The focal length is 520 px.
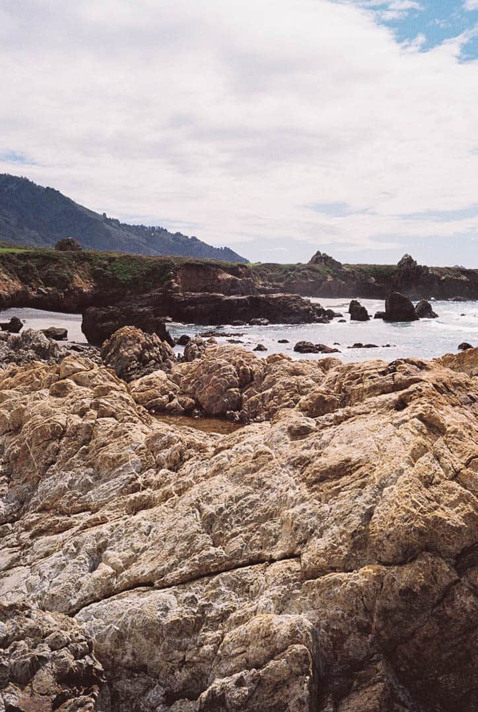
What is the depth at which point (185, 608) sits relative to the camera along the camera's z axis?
7.01 meters

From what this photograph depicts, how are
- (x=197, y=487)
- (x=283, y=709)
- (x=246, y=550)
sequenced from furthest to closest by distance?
(x=197, y=487)
(x=246, y=550)
(x=283, y=709)

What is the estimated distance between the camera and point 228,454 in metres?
9.61

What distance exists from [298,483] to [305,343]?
4205cm

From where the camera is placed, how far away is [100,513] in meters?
9.33

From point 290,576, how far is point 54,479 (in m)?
5.57

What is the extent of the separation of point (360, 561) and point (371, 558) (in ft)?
0.50

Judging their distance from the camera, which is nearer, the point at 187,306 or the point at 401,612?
the point at 401,612

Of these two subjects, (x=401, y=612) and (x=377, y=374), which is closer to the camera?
(x=401, y=612)

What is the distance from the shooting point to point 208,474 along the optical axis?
9.35 meters

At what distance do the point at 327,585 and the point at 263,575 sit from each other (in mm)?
961

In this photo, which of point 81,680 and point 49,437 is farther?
point 49,437

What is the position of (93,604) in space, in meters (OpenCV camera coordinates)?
(-2.08, 3.56, 7.46)

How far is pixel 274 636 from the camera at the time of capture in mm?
6285

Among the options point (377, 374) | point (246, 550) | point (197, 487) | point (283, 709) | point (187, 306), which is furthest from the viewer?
point (187, 306)

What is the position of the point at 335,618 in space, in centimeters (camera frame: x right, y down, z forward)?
(119, 323, 643)

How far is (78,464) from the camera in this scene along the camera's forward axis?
1055 cm

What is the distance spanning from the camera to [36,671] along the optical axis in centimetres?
650

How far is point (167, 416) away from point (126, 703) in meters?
12.8

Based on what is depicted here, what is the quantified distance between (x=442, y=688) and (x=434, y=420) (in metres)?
3.70

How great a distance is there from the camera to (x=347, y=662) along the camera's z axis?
6301 mm

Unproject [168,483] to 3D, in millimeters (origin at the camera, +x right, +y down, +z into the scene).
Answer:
(-1315, 2390, 9773)

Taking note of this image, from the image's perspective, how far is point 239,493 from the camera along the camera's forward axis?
27.8 feet
